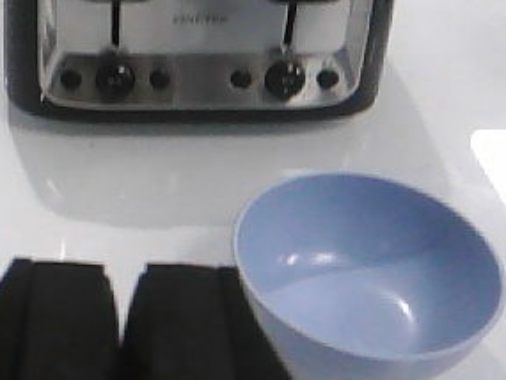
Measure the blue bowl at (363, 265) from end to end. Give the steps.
Actual span: about 13.2 cm
Endpoints: (235, 238), (498, 315)
Span in pixels = sqrt((498 - 235)^2 + (315 - 238)^2) = 274 px
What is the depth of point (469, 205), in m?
0.56
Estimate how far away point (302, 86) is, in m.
0.59
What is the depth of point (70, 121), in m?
0.63
